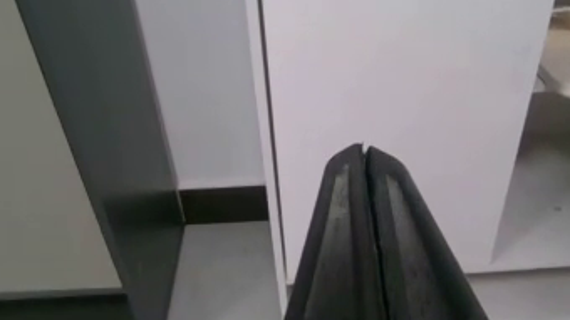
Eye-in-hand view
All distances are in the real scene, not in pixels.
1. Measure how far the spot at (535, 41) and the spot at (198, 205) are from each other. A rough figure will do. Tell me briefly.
Straight line: 61 centimetres.
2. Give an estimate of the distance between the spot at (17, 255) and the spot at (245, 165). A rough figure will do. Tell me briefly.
38 centimetres or so.
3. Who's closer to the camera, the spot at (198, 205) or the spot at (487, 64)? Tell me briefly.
Looks like the spot at (487, 64).
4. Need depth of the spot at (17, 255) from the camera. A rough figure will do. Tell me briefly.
The depth is 64 centimetres.
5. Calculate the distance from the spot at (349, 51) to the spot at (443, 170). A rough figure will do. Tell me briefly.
Approximately 18 centimetres.
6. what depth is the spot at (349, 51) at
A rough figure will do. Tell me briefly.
Depth: 51 centimetres.
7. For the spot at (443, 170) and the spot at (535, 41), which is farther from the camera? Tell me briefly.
It's the spot at (443, 170).
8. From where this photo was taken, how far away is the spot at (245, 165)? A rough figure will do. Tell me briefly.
About 91 centimetres from the camera.
